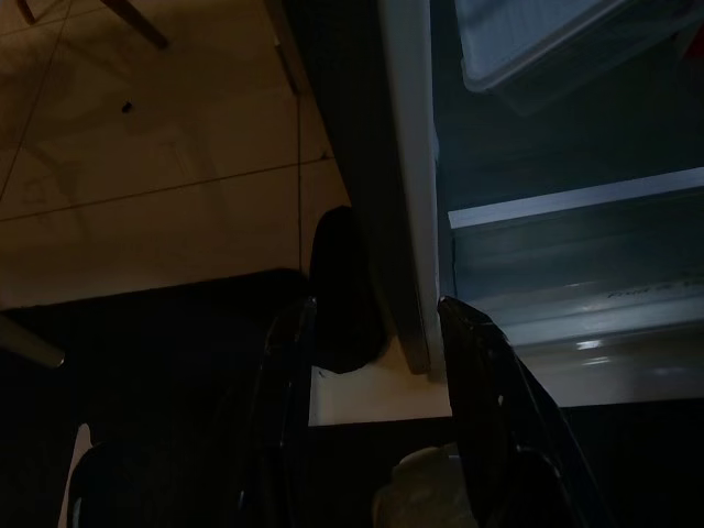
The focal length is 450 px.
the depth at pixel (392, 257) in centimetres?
24.1 centimeters

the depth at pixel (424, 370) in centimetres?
53.1 centimeters

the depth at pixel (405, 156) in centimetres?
16.1 centimeters

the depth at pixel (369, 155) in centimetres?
15.9 centimeters

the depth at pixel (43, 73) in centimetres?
100.7 centimeters

